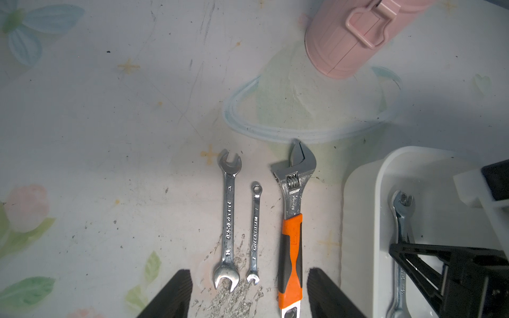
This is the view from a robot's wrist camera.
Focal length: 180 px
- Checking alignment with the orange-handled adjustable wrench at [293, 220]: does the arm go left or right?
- Aligning the TCP with the orange-handled adjustable wrench at [293, 220] requires a shift to the right.
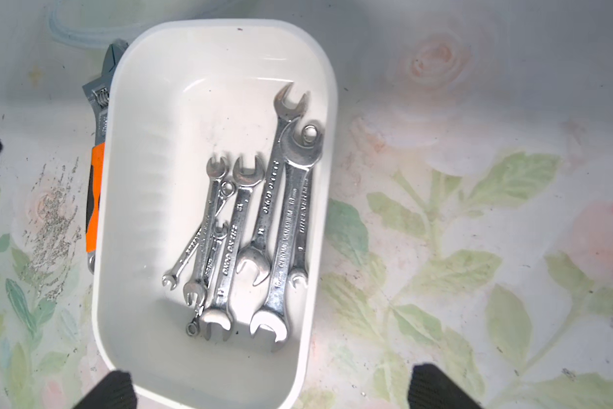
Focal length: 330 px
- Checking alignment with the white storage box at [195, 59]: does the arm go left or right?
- Aligning the TCP with the white storage box requires a shift to the left.
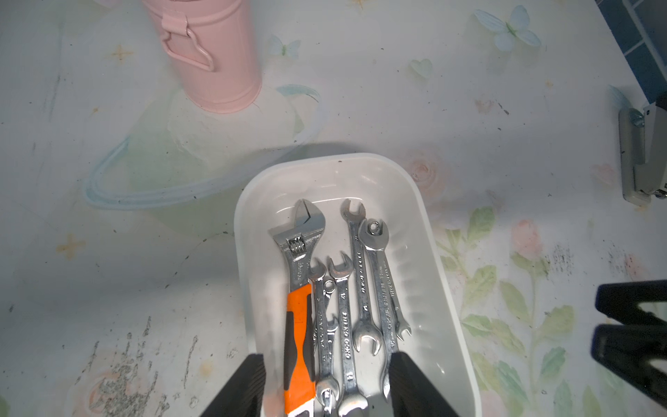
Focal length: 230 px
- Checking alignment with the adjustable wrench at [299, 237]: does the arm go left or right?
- Aligning the TCP with the adjustable wrench at [299, 237] requires a shift to the left.
